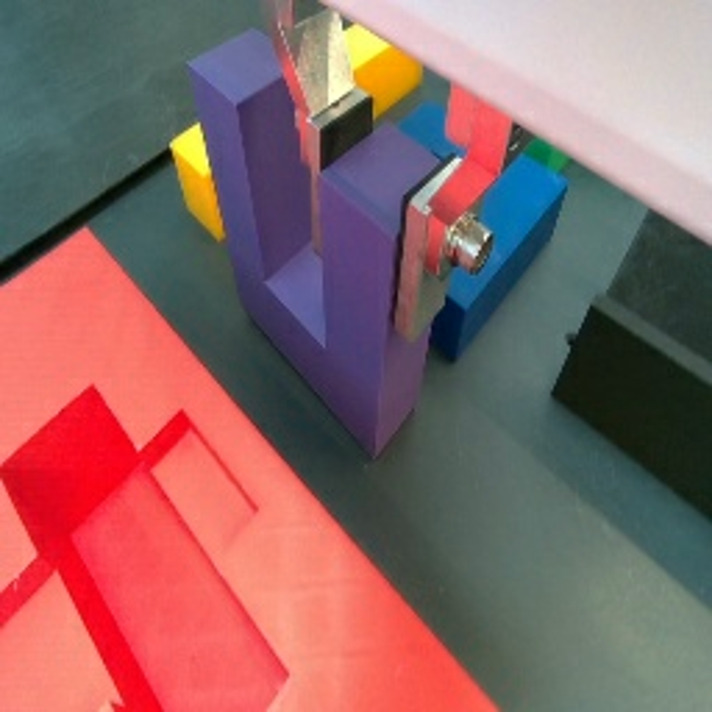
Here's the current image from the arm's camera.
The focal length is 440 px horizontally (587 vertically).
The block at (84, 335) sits 16.5 cm from the camera.
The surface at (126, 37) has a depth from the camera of 29.1 cm.
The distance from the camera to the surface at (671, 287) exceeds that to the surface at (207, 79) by 5.5 cm.
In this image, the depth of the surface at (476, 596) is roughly 16.9 cm.
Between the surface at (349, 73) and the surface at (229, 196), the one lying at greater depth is the surface at (229, 196).
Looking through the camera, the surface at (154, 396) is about 15.1 cm away.
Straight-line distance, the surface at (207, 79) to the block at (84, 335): 8.6 cm.
